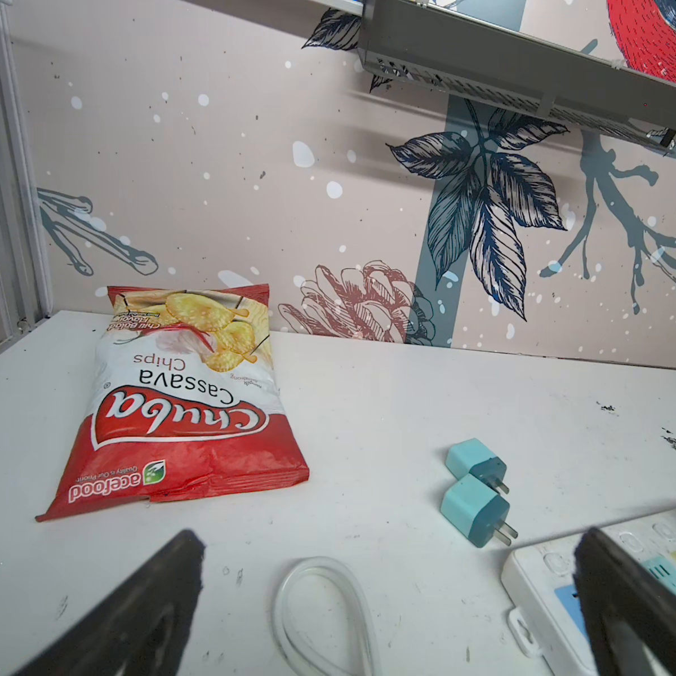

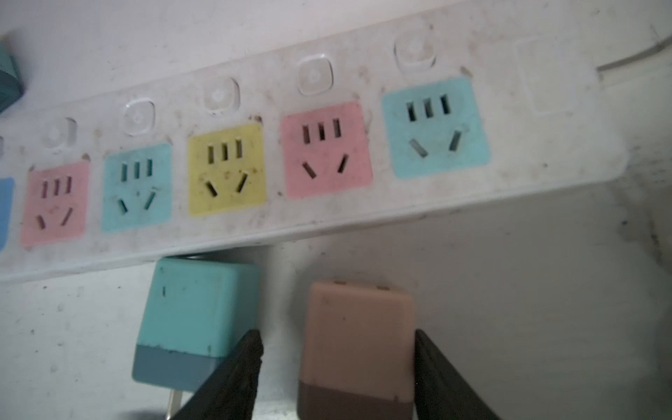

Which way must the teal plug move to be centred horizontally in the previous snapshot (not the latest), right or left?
left
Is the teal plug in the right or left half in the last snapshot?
left
